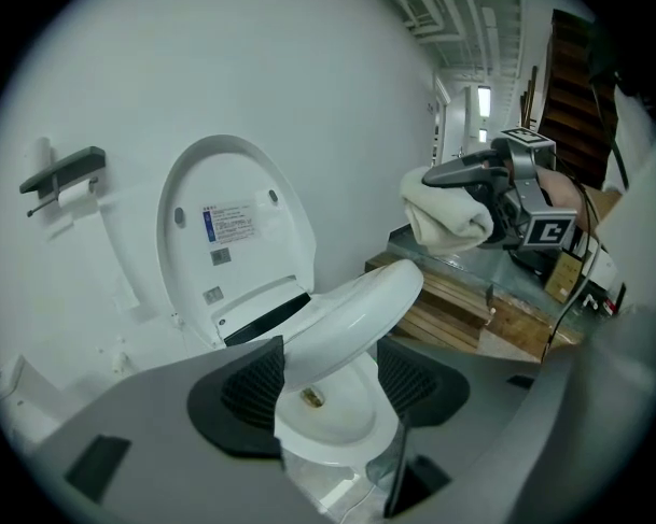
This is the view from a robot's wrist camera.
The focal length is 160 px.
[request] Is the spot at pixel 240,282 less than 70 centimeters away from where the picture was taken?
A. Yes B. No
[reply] A
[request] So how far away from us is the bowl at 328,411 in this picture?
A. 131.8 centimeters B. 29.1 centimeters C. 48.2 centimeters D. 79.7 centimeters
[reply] C
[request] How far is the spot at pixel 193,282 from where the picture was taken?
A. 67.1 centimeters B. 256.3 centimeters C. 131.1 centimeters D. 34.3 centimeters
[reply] D
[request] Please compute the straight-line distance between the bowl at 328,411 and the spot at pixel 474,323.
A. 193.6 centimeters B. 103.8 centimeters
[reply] B
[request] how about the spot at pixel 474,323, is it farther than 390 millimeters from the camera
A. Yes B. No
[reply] A
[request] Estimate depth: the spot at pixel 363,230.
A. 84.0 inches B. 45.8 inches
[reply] B
